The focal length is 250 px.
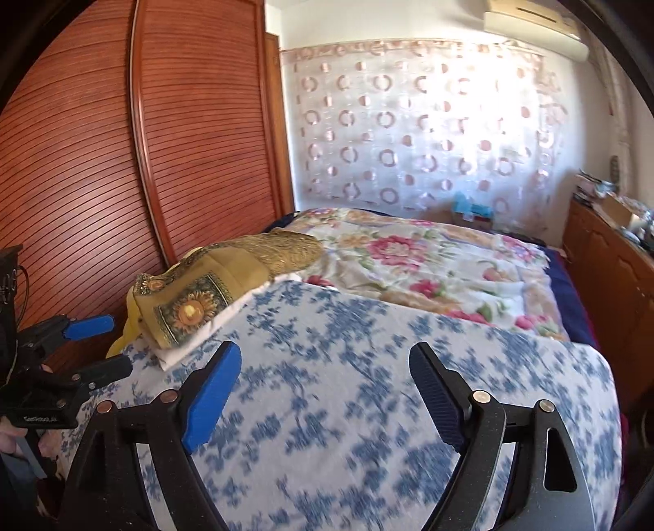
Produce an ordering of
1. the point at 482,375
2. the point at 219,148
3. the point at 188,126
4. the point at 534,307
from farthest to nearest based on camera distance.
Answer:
the point at 219,148, the point at 188,126, the point at 534,307, the point at 482,375

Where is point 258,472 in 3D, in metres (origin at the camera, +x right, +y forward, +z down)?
(-0.043, 0.125, 0.126)

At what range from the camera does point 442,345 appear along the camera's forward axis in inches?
8.42

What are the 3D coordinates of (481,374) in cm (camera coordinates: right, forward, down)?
(13.6, 17.9, 8.3)

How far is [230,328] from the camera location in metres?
0.249

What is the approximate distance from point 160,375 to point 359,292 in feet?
1.891

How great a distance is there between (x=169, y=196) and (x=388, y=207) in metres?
1.516

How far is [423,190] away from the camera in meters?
1.642

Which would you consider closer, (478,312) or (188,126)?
(478,312)

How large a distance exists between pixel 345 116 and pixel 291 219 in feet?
3.358

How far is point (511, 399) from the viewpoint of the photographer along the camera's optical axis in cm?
14.9

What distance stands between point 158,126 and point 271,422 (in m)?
0.903

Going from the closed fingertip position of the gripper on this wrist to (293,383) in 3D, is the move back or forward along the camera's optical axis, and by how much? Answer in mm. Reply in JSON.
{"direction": "forward", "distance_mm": 62}

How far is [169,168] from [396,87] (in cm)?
154.4

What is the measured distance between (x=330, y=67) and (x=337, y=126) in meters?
0.521

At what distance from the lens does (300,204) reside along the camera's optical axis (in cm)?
215.1

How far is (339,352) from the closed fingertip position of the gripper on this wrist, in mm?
94

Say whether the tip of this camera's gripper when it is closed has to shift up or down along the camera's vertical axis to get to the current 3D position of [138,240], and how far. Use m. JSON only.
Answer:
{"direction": "up", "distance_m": 0.164}

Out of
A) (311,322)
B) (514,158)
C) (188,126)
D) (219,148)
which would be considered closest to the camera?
(311,322)

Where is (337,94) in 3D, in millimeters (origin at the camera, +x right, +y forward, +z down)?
(95, 1531, -1379)

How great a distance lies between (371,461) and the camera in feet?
0.431

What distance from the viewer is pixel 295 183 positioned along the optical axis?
2.070 m

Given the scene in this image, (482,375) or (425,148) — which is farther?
(425,148)

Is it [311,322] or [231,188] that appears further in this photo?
[231,188]

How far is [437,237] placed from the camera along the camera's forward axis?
104.1 cm

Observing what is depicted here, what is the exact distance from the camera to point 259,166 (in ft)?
3.620

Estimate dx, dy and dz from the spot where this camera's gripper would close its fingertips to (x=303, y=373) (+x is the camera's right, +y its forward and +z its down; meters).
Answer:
(-0.019, 0.069, 0.041)
